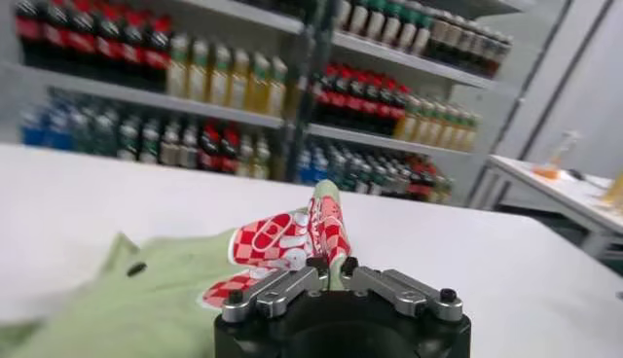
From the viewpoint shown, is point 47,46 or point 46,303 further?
point 47,46

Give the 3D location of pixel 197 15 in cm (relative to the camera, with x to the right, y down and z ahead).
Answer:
(-47.1, -69.6, 131.2)

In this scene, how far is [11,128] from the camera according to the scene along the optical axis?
3.525 ft

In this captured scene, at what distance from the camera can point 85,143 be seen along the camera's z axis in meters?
1.124

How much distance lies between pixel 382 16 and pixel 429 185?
81.2 centimetres

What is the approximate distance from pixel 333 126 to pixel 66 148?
3.214ft

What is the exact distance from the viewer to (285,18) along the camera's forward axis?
1.128 m

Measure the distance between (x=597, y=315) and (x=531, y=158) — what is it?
8.459 feet

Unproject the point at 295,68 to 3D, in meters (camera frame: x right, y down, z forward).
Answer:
(-0.061, -0.436, 1.208)

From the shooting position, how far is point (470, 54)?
4.658 ft

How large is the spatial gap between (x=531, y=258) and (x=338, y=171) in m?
0.898

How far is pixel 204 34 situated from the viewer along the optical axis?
1.353 metres

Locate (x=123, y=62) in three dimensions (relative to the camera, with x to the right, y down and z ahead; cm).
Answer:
(-63.3, -40.8, 107.0)

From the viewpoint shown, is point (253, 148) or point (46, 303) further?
point (253, 148)

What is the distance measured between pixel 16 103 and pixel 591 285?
167.9cm

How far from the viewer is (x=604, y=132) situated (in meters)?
2.644

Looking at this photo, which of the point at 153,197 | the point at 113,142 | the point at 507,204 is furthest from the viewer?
the point at 507,204

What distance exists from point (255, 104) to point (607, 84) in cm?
278.7

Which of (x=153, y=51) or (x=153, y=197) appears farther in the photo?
(x=153, y=51)

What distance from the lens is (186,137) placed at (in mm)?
1239

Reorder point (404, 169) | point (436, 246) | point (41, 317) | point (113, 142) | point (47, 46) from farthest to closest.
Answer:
point (404, 169) → point (113, 142) → point (47, 46) → point (436, 246) → point (41, 317)

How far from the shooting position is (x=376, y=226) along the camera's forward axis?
1.857 feet

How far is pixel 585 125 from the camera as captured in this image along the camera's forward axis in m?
2.588
